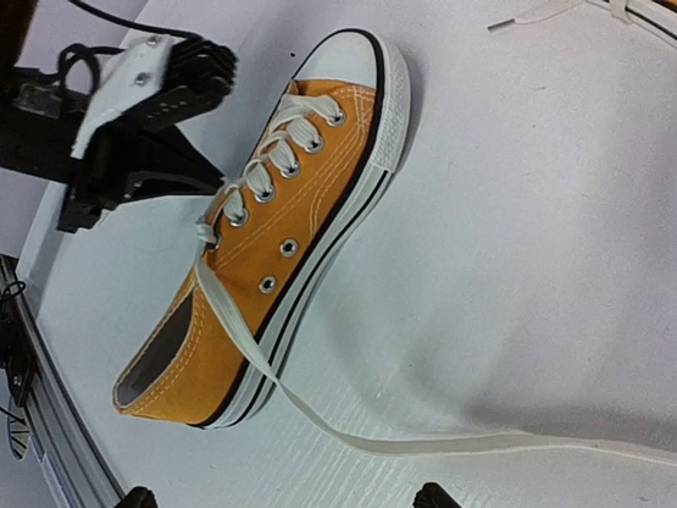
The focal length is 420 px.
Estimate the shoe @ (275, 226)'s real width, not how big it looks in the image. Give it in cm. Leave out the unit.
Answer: 6.9
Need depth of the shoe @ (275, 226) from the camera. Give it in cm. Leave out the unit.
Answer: 19.2
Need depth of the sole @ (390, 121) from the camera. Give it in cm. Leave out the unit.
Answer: 19.4
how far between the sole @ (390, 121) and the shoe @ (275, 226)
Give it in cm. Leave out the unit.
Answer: 7.9
